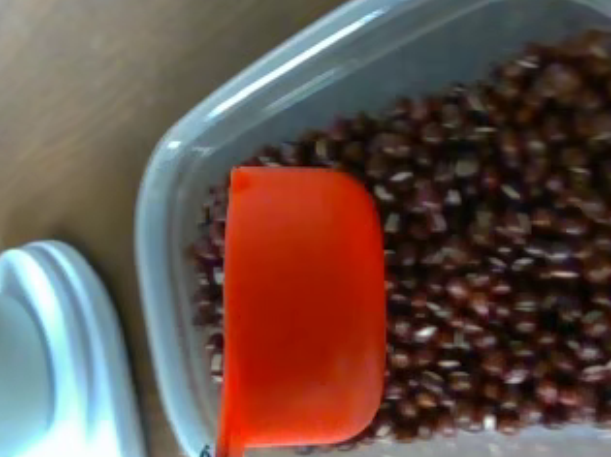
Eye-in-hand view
camera to the spot at pixel (82, 405) distance pls
In m, please. ~0.332 m
Which one is less deep in the scene, the spot at pixel (68, 454) or the spot at pixel (460, 283)? The spot at pixel (460, 283)
Could you estimate how far the spot at pixel (297, 82) is from the camera (m)? ~0.161 m
How far does the spot at pixel (191, 388) lie from the point of view of this shot (m)? ~0.196 m
